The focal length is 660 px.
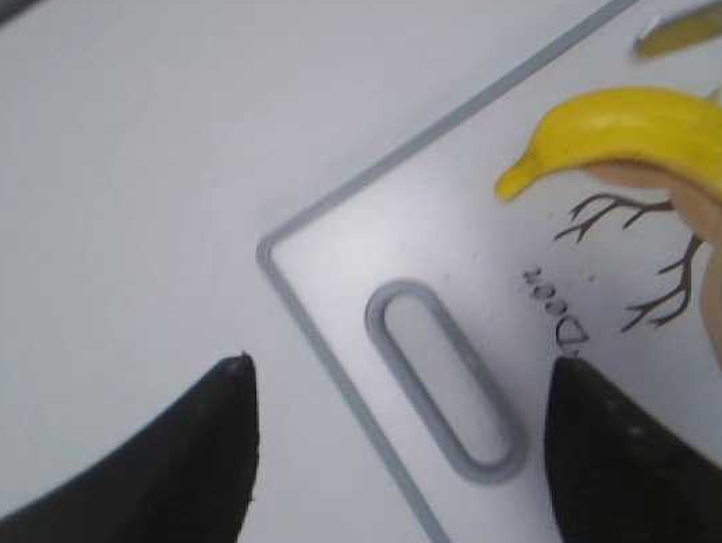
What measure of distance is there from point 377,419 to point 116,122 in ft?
0.687

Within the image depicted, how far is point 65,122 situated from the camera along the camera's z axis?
0.365 meters

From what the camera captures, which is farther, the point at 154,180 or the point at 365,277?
the point at 154,180

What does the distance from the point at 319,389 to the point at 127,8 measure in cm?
23.0

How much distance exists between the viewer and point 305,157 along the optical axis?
34.4 cm

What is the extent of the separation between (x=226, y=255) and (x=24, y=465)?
152 millimetres

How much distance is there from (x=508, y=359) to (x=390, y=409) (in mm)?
63

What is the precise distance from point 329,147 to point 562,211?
0.122 m

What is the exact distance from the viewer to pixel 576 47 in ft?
1.056

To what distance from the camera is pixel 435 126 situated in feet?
1.077

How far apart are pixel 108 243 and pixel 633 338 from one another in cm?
27.1

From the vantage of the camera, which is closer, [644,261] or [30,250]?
[644,261]

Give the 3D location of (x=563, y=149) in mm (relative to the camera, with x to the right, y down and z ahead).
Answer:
(93, -56, 300)

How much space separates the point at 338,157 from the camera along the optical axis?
0.342 m

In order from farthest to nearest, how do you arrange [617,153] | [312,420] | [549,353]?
[312,420] → [549,353] → [617,153]

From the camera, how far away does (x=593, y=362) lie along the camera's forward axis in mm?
317

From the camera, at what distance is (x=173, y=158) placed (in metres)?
0.355

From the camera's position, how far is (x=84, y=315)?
36.0cm

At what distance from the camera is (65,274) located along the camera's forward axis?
14.27 inches

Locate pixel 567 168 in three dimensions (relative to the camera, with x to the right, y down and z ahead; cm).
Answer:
(10.1, -5.1, 31.9)

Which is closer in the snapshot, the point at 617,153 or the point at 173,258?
the point at 617,153

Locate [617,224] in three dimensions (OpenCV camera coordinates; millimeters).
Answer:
(124, -22, 315)

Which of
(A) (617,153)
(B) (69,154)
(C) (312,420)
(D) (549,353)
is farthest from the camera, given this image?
(B) (69,154)
